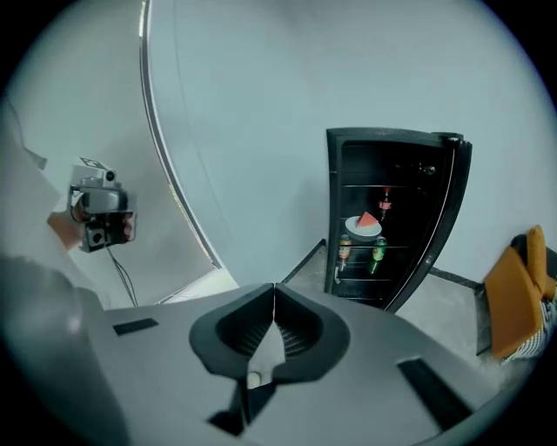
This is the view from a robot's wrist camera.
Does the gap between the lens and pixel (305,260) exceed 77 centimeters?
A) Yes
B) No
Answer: A
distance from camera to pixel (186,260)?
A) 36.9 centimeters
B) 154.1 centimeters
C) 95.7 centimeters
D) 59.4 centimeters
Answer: D
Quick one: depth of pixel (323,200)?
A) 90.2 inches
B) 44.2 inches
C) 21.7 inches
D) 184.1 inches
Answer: B
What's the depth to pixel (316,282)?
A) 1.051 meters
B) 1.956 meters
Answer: A
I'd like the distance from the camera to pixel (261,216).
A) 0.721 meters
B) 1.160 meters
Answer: A
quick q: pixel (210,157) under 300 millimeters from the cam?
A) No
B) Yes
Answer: A
